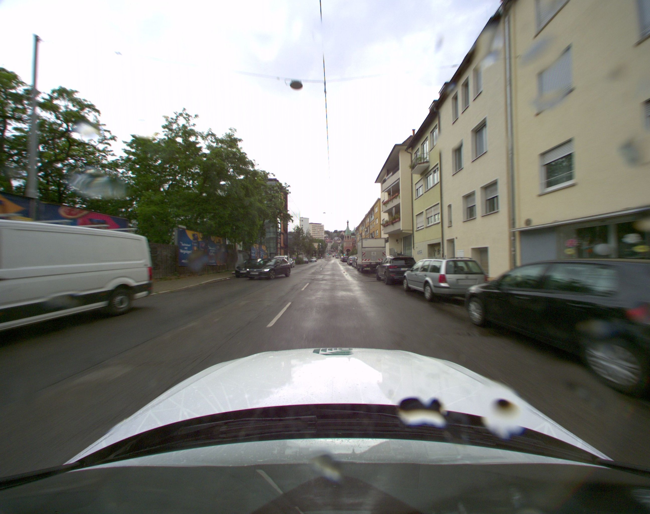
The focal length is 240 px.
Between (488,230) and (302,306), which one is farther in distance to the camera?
(488,230)

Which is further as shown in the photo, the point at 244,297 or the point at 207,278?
the point at 207,278

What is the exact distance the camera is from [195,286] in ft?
42.9

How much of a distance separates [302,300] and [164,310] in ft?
13.5

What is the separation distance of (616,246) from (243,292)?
42.2 feet

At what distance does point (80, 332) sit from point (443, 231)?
17.8 metres

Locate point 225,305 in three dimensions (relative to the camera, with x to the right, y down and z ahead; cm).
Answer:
(-337, 159, 787)

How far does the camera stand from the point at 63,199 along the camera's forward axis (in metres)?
30.4

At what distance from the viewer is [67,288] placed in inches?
209

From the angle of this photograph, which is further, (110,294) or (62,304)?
(110,294)

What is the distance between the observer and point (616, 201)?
677 cm

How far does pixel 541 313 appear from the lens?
3651mm

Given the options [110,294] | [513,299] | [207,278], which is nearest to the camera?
[513,299]

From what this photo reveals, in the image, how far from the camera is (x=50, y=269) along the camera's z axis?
502 centimetres

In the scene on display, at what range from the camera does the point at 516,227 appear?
9.78m

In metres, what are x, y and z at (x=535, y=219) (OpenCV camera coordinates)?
(7.94, -1.37, 9.41)

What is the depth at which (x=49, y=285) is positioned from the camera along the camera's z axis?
4967mm

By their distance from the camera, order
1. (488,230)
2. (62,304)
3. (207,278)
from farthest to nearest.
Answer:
(207,278)
(488,230)
(62,304)

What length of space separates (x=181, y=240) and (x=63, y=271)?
1236 centimetres

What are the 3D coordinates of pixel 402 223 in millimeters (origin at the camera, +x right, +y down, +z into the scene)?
(8200, -3564, 27237)

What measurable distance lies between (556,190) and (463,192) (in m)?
5.84

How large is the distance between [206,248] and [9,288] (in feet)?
53.6

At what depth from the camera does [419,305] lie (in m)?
7.37
